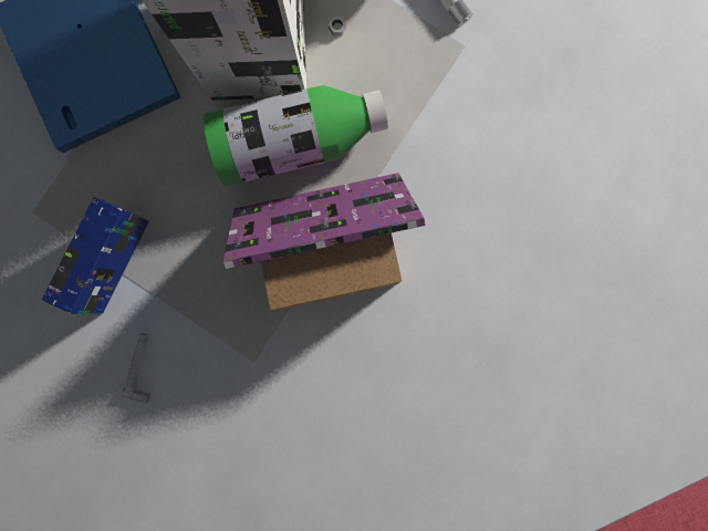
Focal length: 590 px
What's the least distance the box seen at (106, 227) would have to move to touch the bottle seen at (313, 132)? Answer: 7.0 cm
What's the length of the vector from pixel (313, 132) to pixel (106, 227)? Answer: 16.3 cm
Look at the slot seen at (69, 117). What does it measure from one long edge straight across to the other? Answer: 0.7 cm
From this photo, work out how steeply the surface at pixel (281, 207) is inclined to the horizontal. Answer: 59 deg
